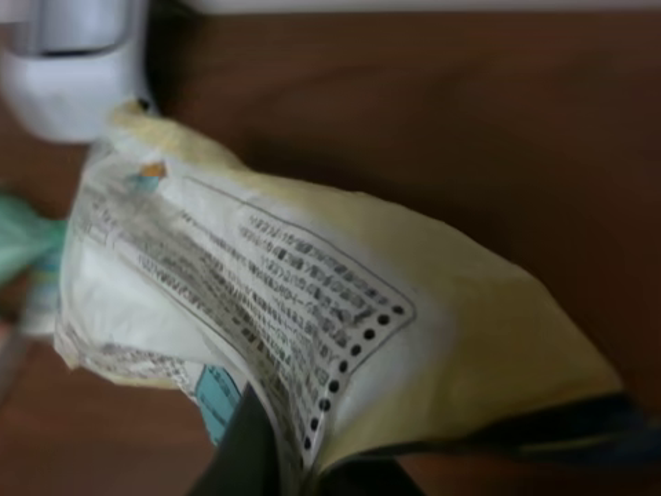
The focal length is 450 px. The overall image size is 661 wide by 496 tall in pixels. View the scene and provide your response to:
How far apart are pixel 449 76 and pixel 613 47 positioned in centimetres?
12.4

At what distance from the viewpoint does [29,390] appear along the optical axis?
24.9 centimetres

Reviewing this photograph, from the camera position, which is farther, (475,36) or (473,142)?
(475,36)

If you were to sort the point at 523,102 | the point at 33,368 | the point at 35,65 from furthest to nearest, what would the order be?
the point at 523,102
the point at 35,65
the point at 33,368

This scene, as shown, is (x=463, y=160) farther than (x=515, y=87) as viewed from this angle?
No

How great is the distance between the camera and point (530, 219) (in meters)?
0.292

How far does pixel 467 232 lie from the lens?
11.37 inches

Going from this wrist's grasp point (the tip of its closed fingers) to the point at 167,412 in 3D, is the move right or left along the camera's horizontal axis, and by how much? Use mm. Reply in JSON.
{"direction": "left", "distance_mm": 82}

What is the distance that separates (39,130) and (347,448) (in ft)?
1.137

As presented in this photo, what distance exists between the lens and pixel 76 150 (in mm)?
326

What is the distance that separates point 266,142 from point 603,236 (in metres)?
0.226

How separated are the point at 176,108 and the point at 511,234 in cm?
26.0

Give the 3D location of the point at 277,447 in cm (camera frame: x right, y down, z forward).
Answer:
(-0.8, 2.9, 6.4)

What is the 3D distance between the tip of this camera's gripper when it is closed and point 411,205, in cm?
22.2

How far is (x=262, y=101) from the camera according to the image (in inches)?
13.49

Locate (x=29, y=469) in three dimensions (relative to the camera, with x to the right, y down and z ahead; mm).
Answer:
(-167, 123, 231)

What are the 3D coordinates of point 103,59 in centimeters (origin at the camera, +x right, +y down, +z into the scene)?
(-14.8, -12.3, 27.7)

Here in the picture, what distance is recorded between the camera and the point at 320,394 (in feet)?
0.253

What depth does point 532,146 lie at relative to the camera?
1.038 feet

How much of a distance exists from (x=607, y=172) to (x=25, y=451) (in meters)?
0.393

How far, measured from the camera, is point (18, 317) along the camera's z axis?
0.269 meters

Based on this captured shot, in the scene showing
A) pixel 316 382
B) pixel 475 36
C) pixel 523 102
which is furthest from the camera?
pixel 475 36

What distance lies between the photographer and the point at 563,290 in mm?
271

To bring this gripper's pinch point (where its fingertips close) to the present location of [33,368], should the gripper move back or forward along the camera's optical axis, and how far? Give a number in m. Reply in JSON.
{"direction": "forward", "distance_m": 0.160}

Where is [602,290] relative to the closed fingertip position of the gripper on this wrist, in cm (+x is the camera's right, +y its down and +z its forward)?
(16.5, -1.0, 17.7)

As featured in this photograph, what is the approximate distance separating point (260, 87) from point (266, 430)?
32.6cm

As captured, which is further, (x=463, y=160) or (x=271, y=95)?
(x=271, y=95)
